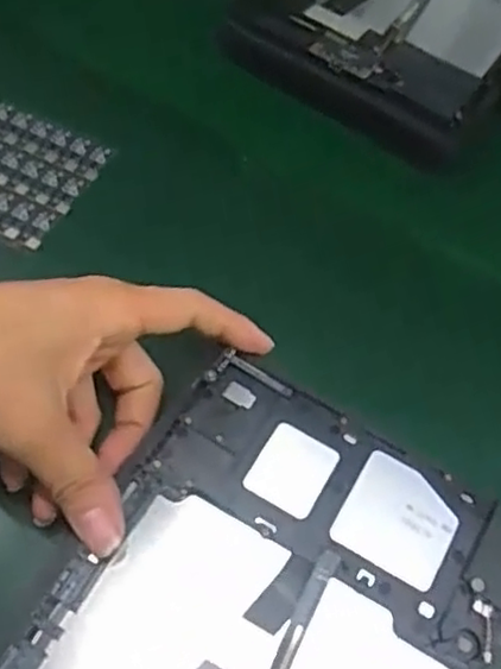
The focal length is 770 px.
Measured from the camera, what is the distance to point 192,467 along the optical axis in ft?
0.98

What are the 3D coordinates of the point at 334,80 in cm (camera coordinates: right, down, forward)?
(4.6, -13.9, 42.4)

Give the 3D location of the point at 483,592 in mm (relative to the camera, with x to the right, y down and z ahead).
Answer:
(85, 94, 278)

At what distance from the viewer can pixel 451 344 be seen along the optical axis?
1.358 feet

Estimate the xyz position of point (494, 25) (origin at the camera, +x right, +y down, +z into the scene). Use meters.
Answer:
(0.144, -0.182, 0.452)

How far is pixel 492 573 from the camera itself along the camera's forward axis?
282 millimetres

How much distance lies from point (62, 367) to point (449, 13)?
32.5 cm

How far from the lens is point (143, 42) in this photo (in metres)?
0.55

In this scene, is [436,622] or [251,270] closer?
[436,622]

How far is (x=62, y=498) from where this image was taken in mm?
277

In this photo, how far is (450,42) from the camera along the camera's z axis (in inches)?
17.49

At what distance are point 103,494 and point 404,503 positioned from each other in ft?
0.37

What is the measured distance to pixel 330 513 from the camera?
0.957 feet

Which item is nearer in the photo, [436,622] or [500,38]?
[436,622]

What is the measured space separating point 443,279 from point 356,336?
5.6 centimetres

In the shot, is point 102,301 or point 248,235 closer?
point 102,301

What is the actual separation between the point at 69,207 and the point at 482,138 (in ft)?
0.71

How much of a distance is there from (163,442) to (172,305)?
53mm

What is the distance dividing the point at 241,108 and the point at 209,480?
231 mm

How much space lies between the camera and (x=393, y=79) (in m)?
0.42

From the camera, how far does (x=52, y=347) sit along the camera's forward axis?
0.899 feet
